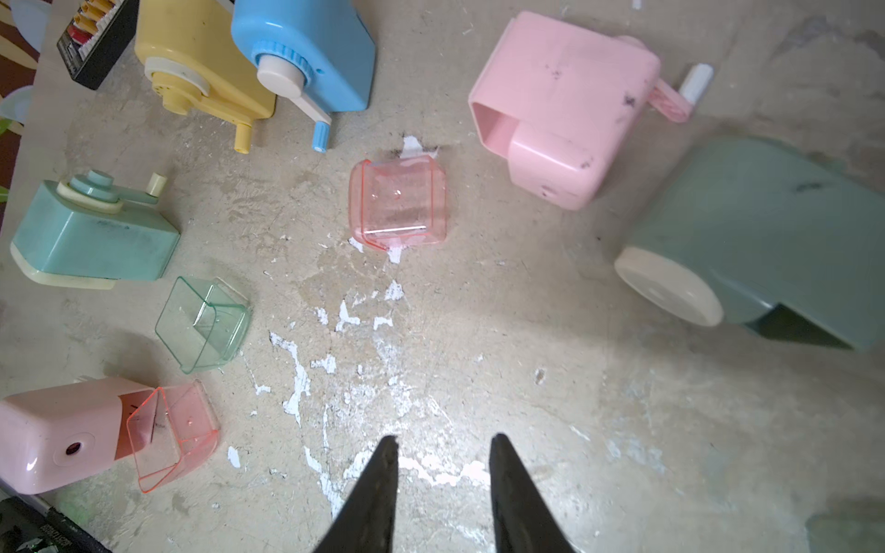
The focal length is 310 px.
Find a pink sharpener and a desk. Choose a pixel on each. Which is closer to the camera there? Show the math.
Pink sharpener: pixel (560, 105), depth ≈ 14.7 cm
Desk: pixel (574, 431), depth ≈ 18.4 cm
Comparison: 14.7 < 18.4
Closer: pink sharpener
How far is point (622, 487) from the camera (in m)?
0.17
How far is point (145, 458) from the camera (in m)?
0.29
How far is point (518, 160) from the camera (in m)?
0.16
